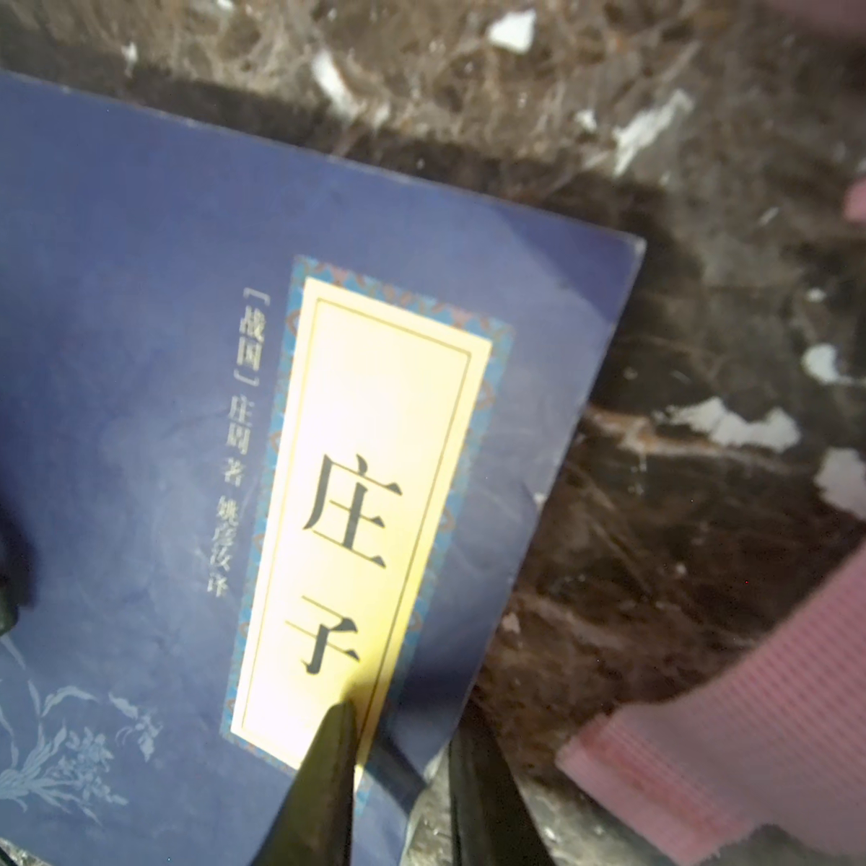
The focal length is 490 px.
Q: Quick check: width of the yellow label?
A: 3 cm
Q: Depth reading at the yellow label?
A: 7 cm
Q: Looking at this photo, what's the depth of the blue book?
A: 8 cm
